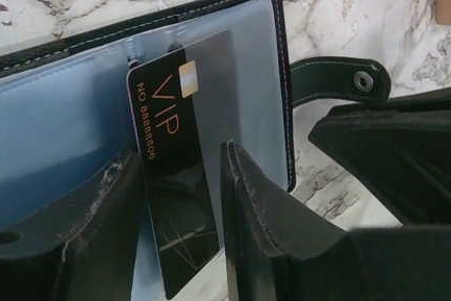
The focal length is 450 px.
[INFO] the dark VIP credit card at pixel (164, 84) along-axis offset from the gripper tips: 0.6 inches
